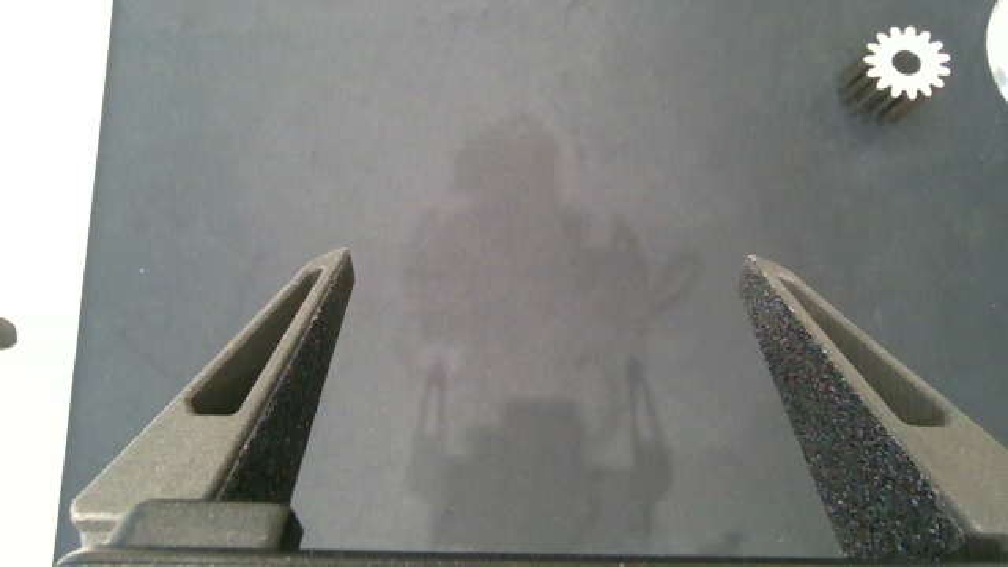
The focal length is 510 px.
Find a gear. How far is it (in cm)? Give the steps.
Position in the image: (890, 79)
Edge pixels: (867, 46), (920, 99)
Apparent size = sqrt((920 - 867)^2 + (99 - 46)^2) = 75 px
Real size: about 3.9 cm
Depth = focal length * real size / apparent size = 510 * 3.9 / 75 = 26.5 cm
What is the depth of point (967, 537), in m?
0.064
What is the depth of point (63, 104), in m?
0.321
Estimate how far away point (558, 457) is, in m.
0.265
